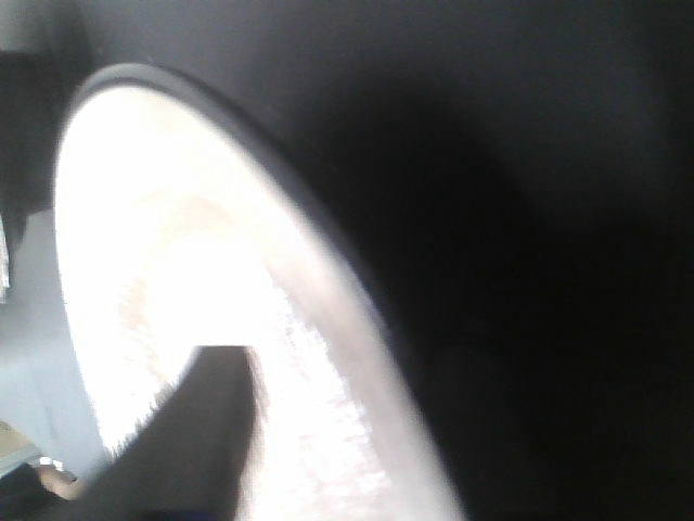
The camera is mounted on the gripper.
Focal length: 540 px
* **farthest of the close-up plate at (x=164, y=272) and the point at (x=396, y=63):** close-up plate at (x=164, y=272)
* **depth of the point at (x=330, y=164) (meters):** 0.144
* **the point at (x=197, y=396) distance to camera (meters):** 0.085
* **line length the close-up plate at (x=164, y=272) to the point at (x=271, y=34) (meters):** 0.085
* **the point at (x=540, y=54) distance from viewpoint (meters):** 0.102
* **distance the point at (x=259, y=90) to the point at (x=540, y=54) (meters):** 0.096
* **measured depth of the point at (x=259, y=90) (meters):** 0.172
